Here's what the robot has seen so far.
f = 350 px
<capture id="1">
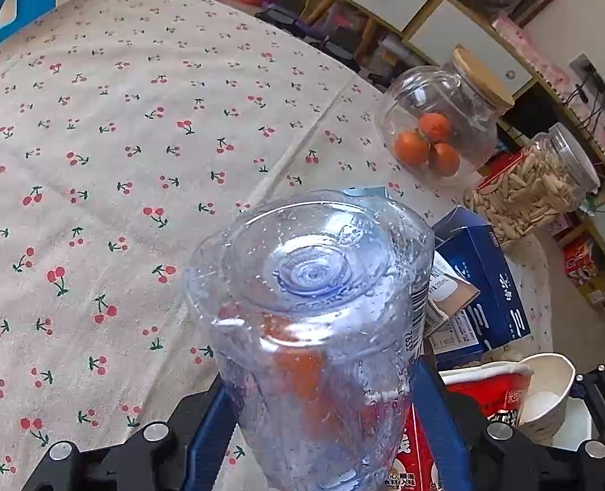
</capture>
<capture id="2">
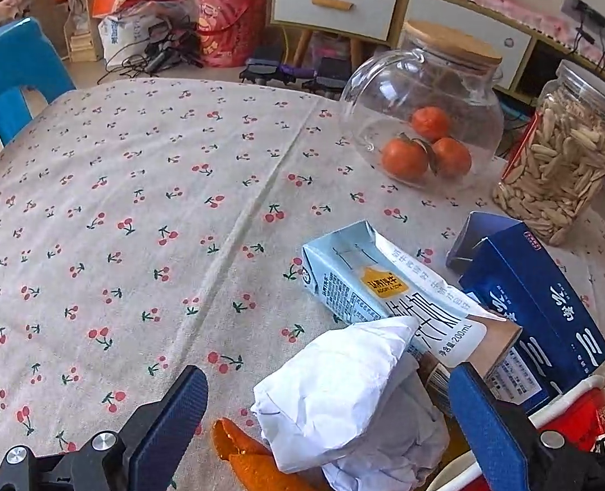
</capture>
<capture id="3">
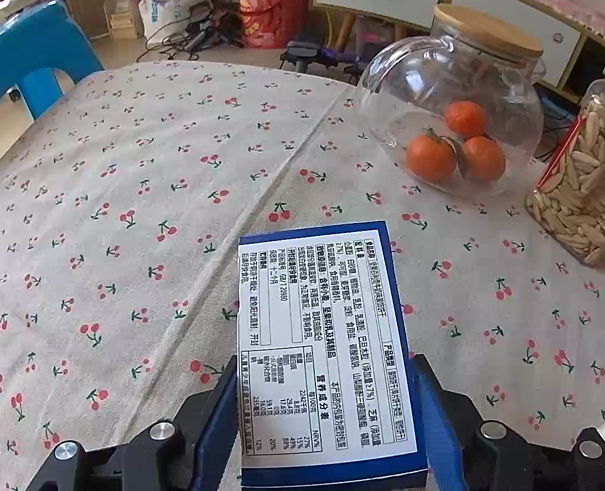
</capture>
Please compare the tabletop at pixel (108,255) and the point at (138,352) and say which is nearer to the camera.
Closer: the point at (138,352)

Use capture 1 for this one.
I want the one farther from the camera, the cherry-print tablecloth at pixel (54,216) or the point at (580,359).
The farther one is the point at (580,359).

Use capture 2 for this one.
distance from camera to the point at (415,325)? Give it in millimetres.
Close to 122 millimeters.

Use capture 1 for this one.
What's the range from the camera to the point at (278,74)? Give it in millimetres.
Depth: 334 millimeters.

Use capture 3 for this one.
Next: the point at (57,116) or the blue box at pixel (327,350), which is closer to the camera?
the blue box at pixel (327,350)

